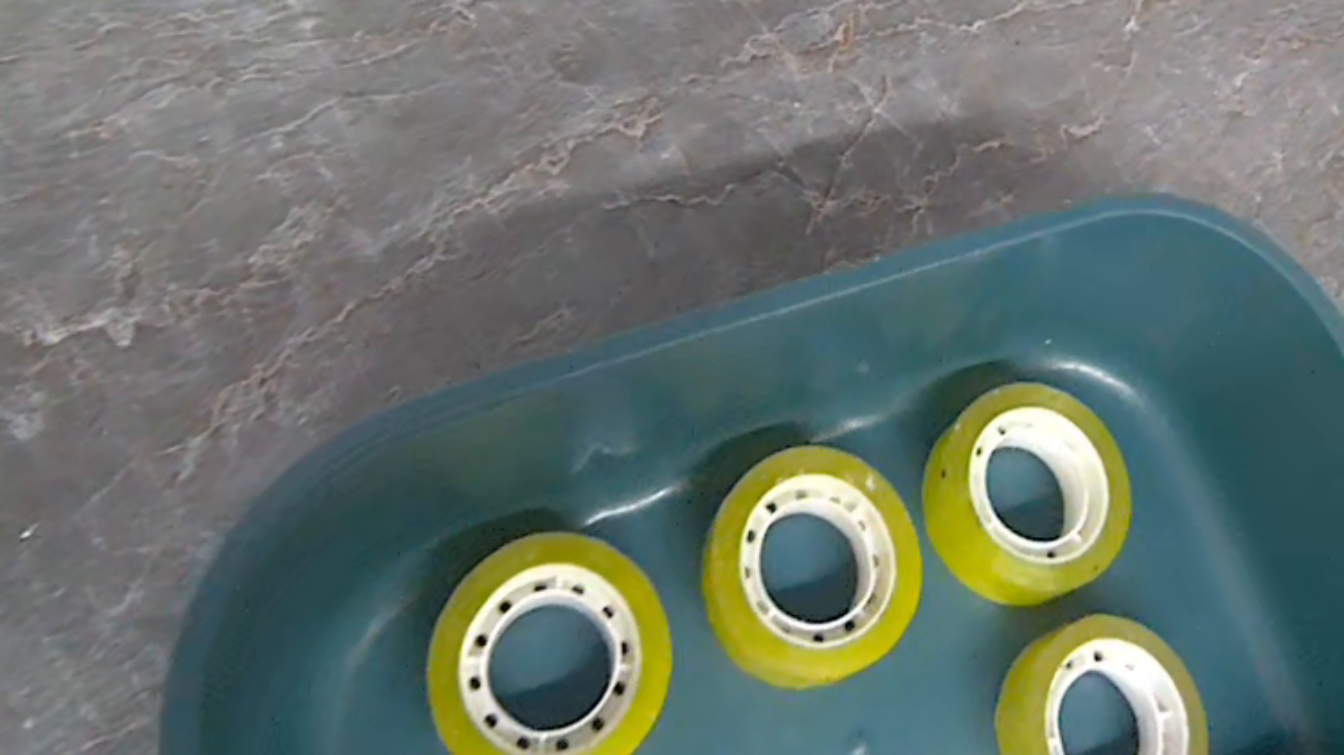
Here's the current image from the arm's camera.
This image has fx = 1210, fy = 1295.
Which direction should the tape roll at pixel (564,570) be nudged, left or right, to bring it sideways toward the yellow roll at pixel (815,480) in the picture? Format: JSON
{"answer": "right"}

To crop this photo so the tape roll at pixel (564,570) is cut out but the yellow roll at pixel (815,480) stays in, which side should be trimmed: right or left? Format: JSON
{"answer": "left"}

